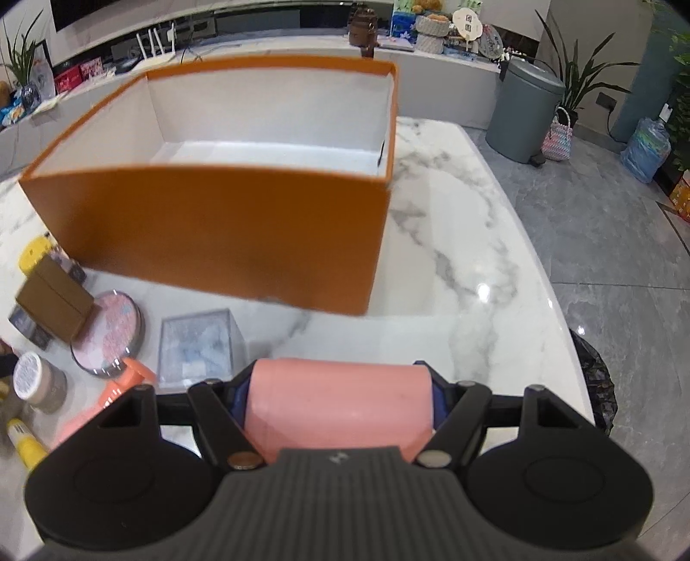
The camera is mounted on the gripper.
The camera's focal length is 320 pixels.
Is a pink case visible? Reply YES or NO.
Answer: YES
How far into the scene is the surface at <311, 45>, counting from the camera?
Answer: approximately 98.7cm
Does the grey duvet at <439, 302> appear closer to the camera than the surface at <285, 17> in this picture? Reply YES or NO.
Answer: grey duvet not visible
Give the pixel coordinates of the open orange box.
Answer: <224, 233>
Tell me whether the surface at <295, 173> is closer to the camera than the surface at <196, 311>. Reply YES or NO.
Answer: YES
